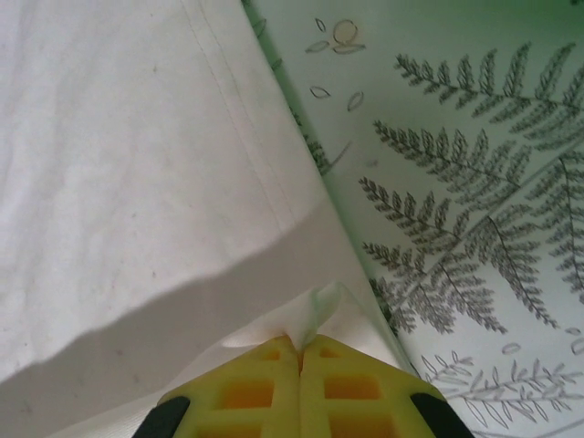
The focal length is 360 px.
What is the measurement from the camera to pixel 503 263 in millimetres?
103

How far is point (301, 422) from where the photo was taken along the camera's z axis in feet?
0.186

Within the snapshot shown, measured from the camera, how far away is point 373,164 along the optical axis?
113 mm

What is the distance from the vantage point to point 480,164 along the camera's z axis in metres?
0.102

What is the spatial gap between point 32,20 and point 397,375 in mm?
204

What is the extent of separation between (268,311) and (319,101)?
7.6cm

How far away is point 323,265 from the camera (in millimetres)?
122

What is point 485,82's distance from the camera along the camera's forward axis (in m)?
0.099

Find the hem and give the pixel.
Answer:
(319,318)

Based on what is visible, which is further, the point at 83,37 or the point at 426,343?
the point at 83,37

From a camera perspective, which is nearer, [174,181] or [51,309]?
[174,181]

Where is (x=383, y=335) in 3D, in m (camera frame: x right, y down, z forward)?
(0.029, 0.038, 0.115)

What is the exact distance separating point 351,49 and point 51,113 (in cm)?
13.9

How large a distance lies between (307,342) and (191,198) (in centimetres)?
7.9

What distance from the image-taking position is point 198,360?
14.6 centimetres

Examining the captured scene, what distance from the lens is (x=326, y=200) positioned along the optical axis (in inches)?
4.71

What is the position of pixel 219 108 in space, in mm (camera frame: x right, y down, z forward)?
(-28, -40, 130)

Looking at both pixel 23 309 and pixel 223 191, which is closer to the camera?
pixel 223 191
